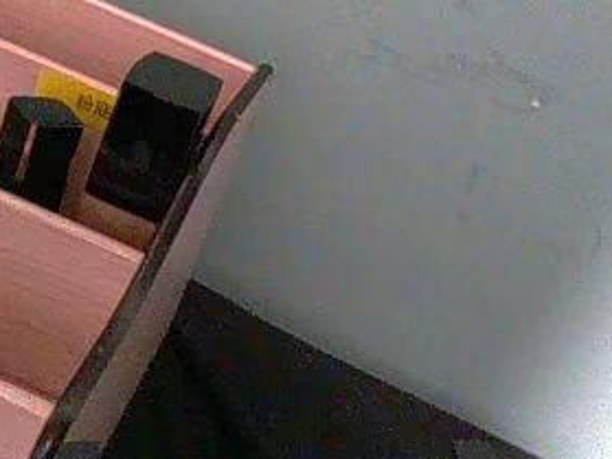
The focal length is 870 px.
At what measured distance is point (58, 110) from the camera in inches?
10.58

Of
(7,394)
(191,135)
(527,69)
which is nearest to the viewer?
(7,394)

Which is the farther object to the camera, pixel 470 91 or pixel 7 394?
pixel 470 91

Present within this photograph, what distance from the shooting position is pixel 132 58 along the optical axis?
337mm

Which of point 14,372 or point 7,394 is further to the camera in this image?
point 14,372

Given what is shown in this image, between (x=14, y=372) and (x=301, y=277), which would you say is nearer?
(x=14, y=372)

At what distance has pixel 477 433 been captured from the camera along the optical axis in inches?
17.00

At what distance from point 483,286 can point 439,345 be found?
0.04 meters

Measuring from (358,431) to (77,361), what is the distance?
6.50 inches

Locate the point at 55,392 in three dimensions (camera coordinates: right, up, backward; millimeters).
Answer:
(-79, -51, -270)

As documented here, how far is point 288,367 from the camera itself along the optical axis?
40.8cm

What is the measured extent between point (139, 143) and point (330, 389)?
0.19m

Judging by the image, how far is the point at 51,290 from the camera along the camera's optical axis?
0.25 meters

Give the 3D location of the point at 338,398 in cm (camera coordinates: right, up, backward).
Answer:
(1.4, -7.8, -40.5)

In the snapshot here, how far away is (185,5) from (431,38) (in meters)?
0.12

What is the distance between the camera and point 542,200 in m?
0.41

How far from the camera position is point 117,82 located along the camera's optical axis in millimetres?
343

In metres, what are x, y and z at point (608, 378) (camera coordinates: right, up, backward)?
(0.146, -0.072, -0.435)

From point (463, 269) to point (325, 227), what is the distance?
0.07m

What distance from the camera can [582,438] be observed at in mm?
451

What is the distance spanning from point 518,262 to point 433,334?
58 millimetres

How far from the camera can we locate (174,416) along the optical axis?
0.35 metres

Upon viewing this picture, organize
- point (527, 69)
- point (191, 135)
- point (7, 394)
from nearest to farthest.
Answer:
point (7, 394) < point (191, 135) < point (527, 69)
